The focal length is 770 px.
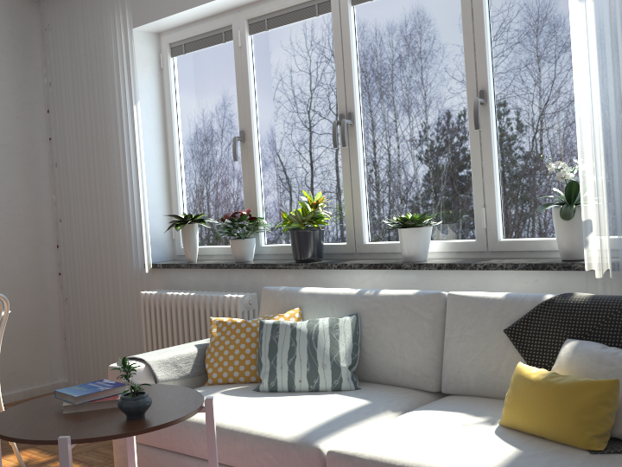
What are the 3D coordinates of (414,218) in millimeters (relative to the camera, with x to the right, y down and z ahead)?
(486, -72, 3645)

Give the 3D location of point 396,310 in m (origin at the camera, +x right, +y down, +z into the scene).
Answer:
(0.36, 0.33, 3.27)

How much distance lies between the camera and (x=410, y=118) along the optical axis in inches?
152

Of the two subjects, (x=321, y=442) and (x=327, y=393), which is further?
(x=327, y=393)

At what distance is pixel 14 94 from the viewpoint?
539cm

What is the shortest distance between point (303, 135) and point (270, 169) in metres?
0.32

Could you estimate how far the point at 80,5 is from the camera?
5083 mm

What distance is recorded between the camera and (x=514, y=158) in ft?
11.6

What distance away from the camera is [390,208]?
157 inches

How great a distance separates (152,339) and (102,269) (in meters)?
0.73

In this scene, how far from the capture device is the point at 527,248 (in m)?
3.49

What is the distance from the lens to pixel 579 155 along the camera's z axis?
9.94 feet

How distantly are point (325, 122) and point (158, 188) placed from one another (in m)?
1.37

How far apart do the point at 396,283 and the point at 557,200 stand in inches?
33.0

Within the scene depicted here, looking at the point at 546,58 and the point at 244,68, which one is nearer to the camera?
the point at 546,58

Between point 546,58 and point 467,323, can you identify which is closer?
point 467,323

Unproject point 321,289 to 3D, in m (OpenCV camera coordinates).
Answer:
(0.05, 0.26, 3.61)

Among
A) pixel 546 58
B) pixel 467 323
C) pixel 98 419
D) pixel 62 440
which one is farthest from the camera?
pixel 546 58

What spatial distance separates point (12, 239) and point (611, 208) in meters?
4.05

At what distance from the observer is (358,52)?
159 inches

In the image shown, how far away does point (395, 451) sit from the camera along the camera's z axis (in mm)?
2443

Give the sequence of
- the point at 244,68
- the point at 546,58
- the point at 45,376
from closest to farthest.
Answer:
the point at 546,58 → the point at 244,68 → the point at 45,376

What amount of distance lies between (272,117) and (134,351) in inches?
70.3
